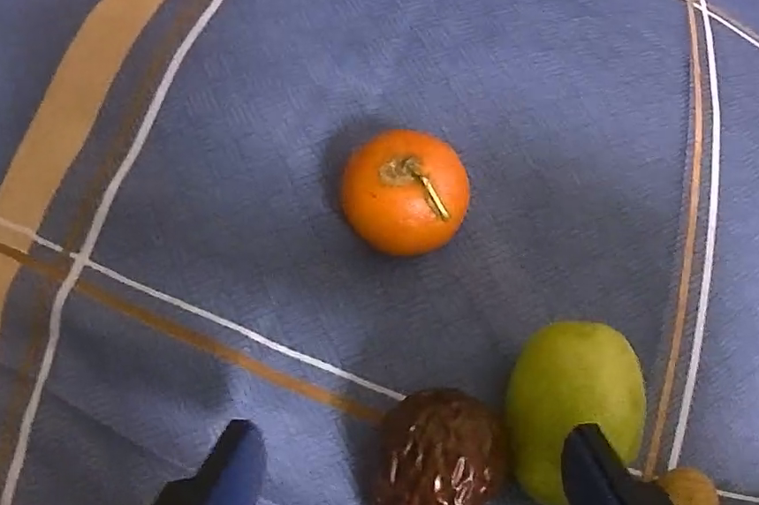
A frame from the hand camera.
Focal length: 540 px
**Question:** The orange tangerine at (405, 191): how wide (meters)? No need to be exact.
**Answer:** 0.04 m.

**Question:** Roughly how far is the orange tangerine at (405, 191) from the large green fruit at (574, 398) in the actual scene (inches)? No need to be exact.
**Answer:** 3 in.

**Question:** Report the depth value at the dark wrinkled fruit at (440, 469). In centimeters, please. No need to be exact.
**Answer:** 12 cm.

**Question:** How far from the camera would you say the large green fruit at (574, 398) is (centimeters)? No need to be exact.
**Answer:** 13 cm.

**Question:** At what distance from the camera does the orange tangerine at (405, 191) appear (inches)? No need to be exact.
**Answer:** 6 in.

